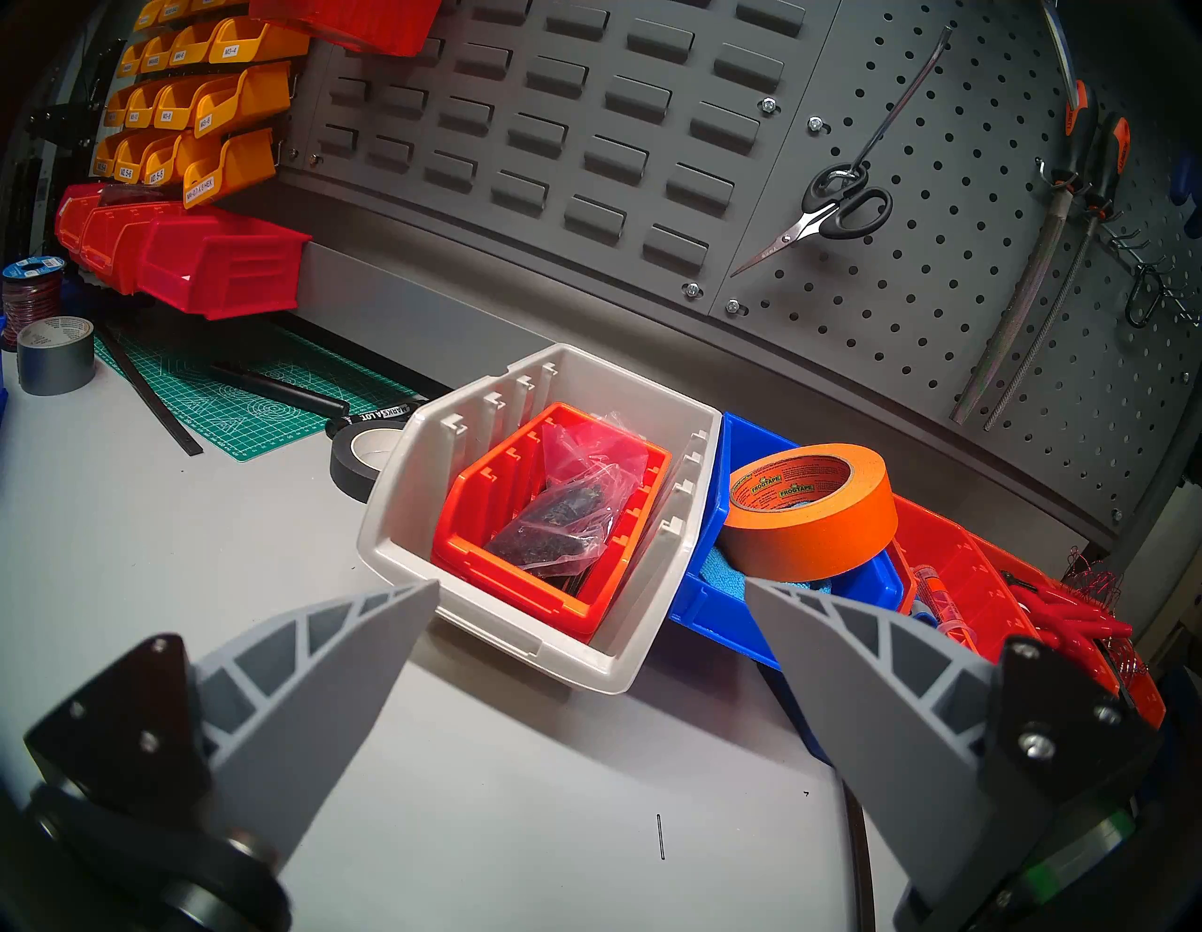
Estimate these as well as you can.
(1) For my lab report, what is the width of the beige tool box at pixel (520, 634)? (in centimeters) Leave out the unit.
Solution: 14.9
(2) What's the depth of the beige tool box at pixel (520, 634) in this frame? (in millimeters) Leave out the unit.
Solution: 211
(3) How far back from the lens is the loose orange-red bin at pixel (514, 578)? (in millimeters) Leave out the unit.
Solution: 242
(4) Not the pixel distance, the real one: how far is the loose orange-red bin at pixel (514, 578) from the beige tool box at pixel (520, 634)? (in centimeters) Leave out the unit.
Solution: 3.7
